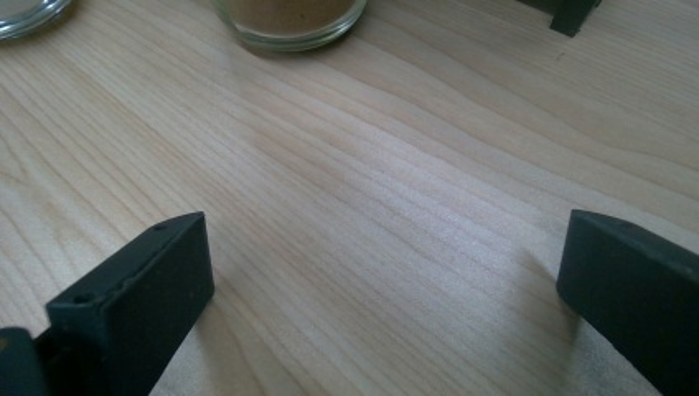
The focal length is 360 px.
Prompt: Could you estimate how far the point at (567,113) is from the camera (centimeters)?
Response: 13.0

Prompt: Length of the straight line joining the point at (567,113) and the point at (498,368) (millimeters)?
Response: 94

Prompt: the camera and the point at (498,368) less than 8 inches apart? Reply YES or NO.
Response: YES.

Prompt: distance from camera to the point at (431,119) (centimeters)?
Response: 13.0

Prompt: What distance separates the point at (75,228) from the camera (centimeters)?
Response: 11.3

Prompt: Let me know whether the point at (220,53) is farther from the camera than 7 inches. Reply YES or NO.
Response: NO.

